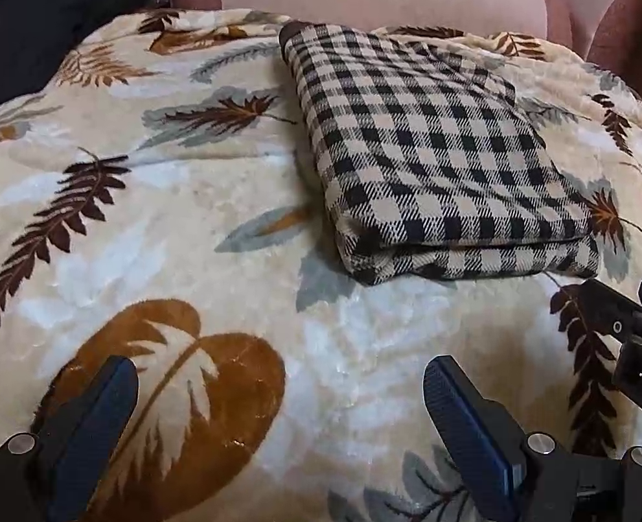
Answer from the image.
what's the real distance the black-and-beige checked garment at (434, 153) to the spot at (13, 30)
Use cm.
=> 54.5cm
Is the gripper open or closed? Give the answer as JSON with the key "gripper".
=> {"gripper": "open"}
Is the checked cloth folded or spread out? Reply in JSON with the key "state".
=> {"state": "folded"}
Does the leaf-print blanket at (103, 283) or the black-and-beige checked garment at (434, 153) sit farther from the camera?
=> the black-and-beige checked garment
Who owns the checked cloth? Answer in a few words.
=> Can't tell from the photo.
